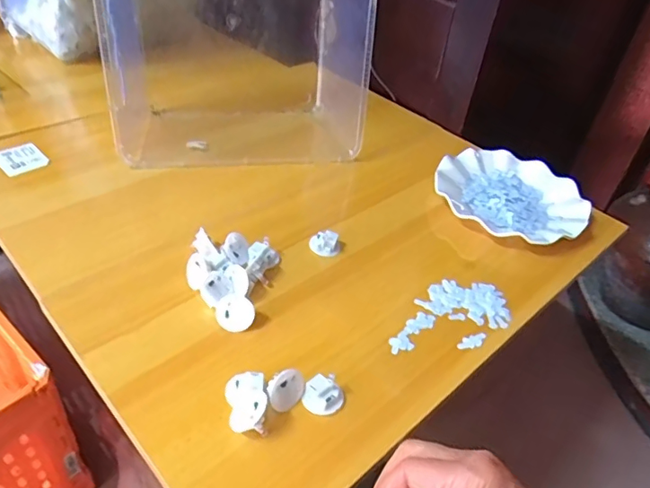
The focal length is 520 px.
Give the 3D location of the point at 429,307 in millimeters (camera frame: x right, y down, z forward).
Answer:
(102, 62, 511)

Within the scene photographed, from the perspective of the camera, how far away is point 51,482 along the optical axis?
73.1 cm

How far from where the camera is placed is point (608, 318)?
117.2 cm

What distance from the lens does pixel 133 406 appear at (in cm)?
39.6

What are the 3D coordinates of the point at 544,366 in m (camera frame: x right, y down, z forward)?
(0.450, 0.251, 1.073)

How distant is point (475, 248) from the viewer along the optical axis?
60.9 centimetres

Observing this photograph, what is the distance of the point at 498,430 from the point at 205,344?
704 millimetres

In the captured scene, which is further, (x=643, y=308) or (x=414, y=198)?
(x=643, y=308)

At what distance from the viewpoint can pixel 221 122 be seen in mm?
765

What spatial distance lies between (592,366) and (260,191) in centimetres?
82.6

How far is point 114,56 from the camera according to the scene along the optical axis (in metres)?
0.599

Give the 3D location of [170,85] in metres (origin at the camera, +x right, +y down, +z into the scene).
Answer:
(-0.282, -0.289, 0.954)

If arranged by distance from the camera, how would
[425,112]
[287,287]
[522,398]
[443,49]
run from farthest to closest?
[522,398], [425,112], [443,49], [287,287]

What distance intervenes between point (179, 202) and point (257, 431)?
1.061 ft

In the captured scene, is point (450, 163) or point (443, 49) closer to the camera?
point (450, 163)

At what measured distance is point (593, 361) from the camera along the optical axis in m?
1.084

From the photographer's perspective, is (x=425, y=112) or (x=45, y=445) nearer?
(x=45, y=445)

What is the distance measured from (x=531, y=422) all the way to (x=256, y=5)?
2.863ft

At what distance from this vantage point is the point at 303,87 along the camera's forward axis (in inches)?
37.53

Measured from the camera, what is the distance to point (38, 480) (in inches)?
27.78

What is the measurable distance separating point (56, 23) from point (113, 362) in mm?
631

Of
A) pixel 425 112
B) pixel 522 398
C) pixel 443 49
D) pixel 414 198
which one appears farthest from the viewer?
pixel 522 398

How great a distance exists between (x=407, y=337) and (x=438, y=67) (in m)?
0.459
